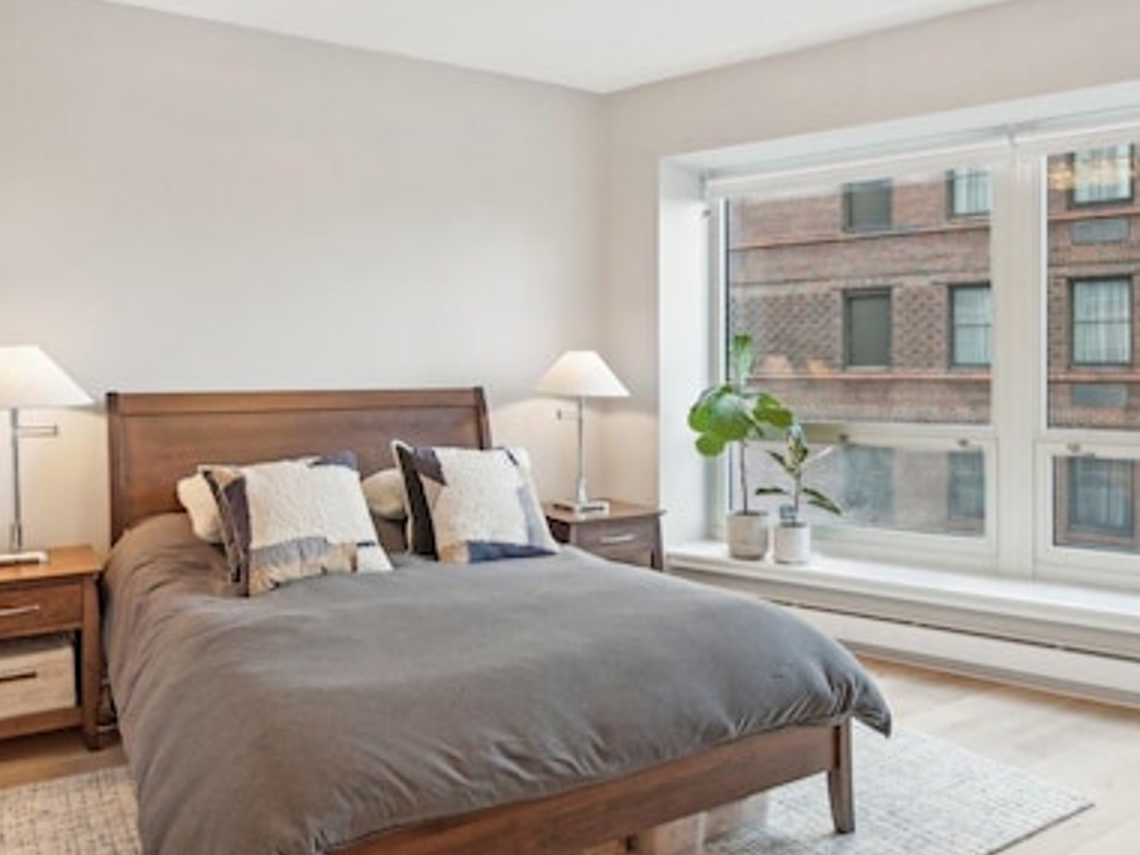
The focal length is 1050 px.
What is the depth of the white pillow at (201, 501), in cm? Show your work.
Opposite edges: (198, 467), (220, 545)
Physical span ≈ 27.2 cm
Span in the image = √((220 - 198)² + (545 - 467)²) = 81 px
Distance from the camera = focal length · physical span / span in the image = 1050 · 27.2 / 81 = 352.6 cm
